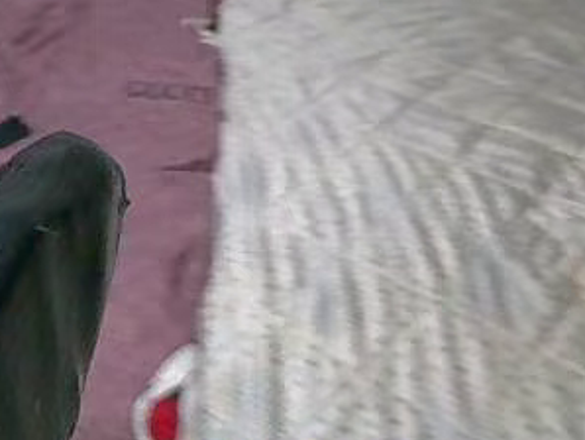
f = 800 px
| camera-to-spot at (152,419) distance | 55.0 centimeters |
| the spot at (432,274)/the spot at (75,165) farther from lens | The spot at (432,274) |
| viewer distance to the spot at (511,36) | 106.0 centimeters |
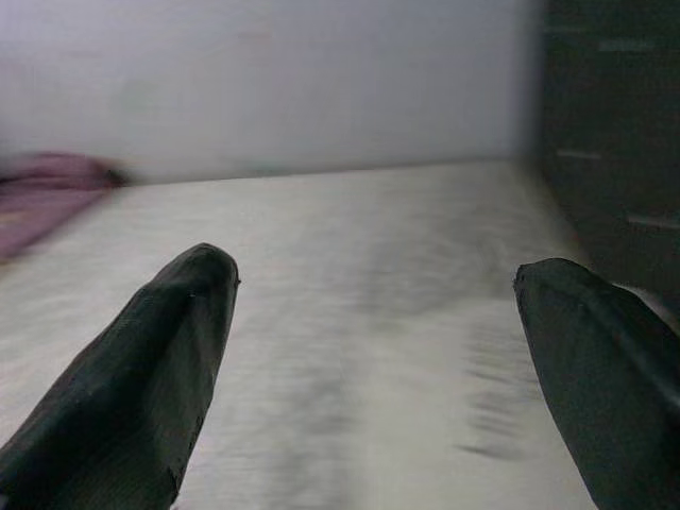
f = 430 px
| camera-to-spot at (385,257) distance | 86.3 centimeters |
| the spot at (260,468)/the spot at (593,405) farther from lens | The spot at (260,468) |
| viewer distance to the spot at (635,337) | 6.6 centimeters |
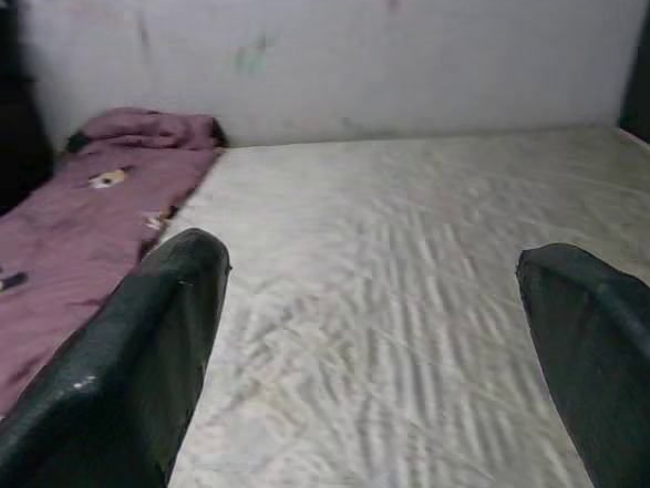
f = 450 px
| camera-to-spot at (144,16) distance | 130.3 centimeters |
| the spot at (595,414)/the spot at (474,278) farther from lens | The spot at (474,278) |
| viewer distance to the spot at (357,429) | 56.0 centimeters |
